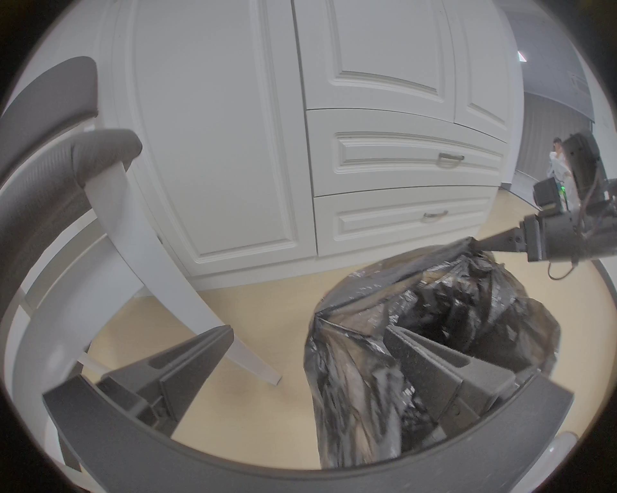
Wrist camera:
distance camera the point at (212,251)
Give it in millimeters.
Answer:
approx. 417 millimeters
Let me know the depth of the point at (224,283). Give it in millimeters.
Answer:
approx. 506 millimeters
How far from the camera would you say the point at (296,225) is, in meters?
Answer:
approx. 0.410 meters
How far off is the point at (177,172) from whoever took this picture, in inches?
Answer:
approx. 11.0 inches
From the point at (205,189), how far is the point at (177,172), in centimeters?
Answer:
approx. 7.4 centimeters
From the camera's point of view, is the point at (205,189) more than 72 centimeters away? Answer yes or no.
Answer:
no
